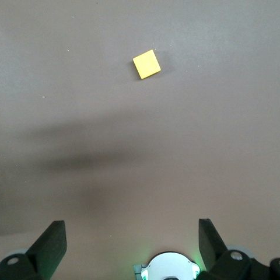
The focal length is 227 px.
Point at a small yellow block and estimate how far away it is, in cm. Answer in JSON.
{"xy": [147, 64], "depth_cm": 51.4}
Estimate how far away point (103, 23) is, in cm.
53.4
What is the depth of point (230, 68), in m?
0.56
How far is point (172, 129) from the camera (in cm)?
60.1
